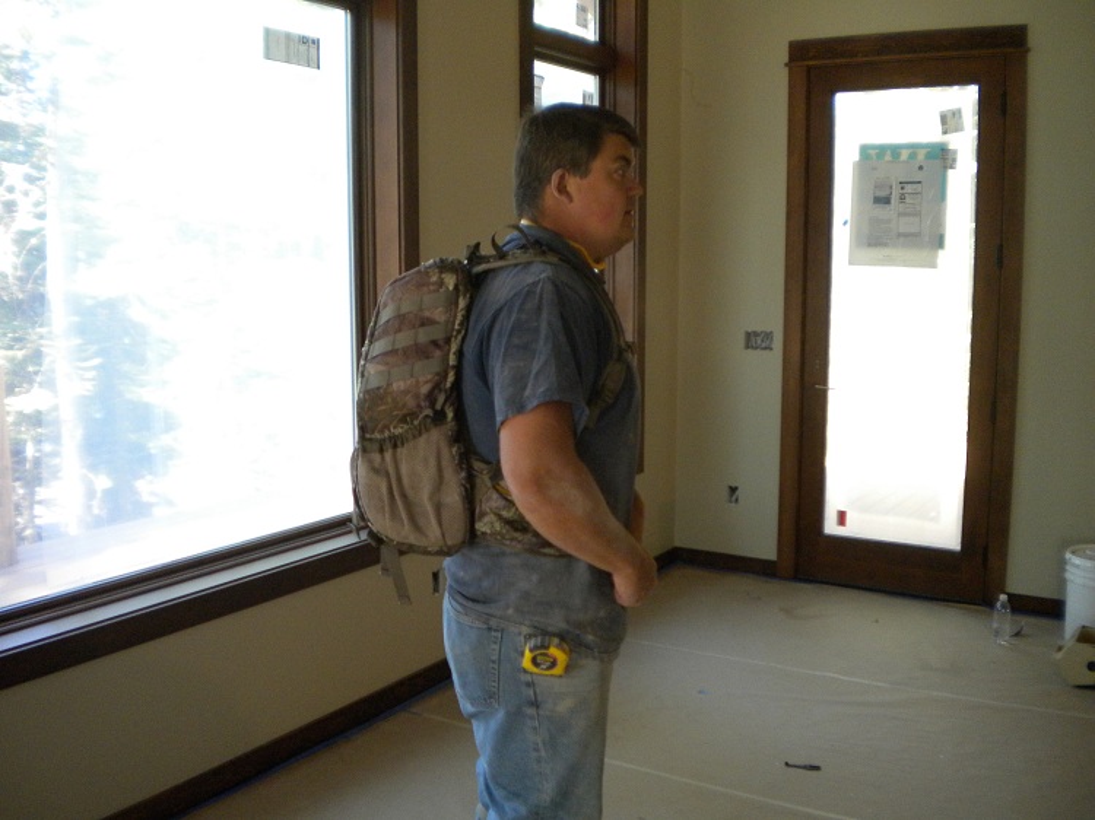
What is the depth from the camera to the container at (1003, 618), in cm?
442.0
